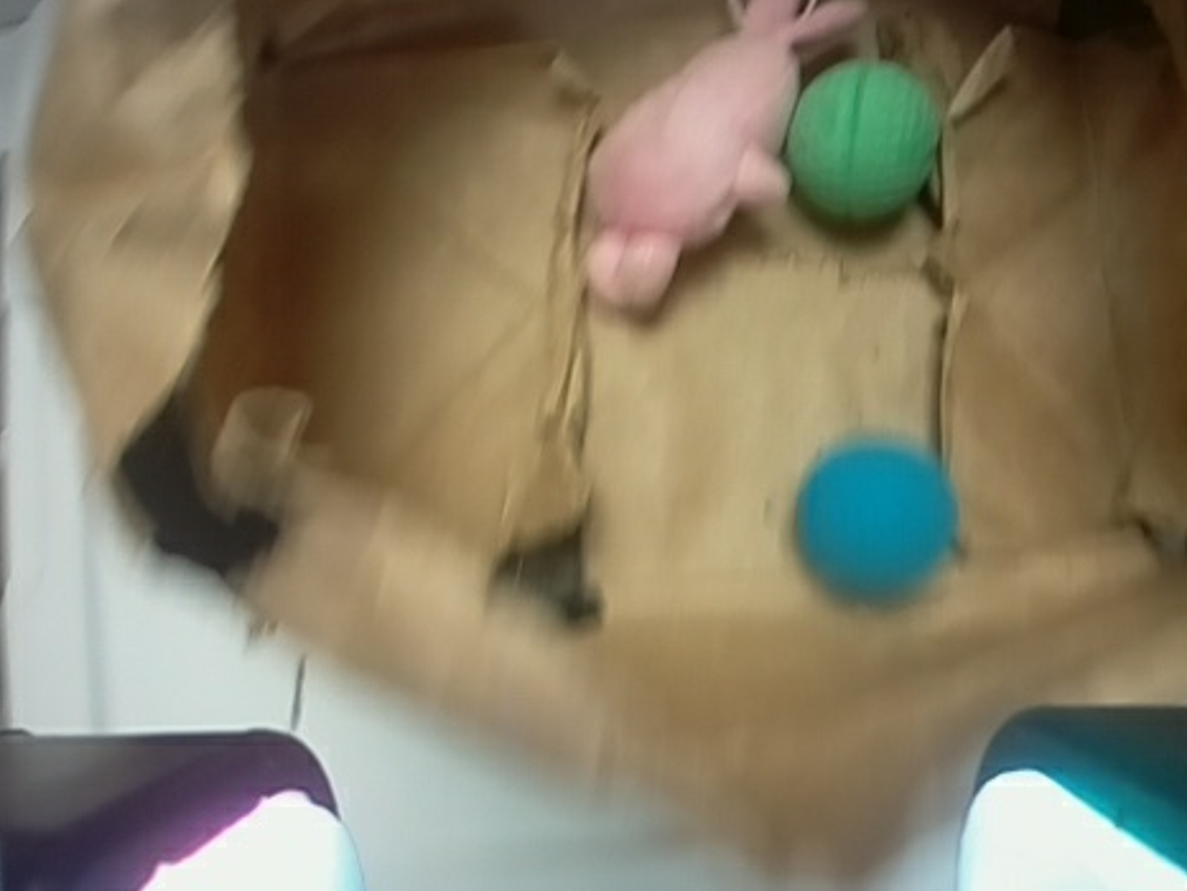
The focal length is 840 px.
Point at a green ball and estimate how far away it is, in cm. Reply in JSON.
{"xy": [864, 131], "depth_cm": 20.9}
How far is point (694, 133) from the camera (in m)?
0.210
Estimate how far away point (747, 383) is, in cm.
24.1
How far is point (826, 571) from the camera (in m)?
0.233
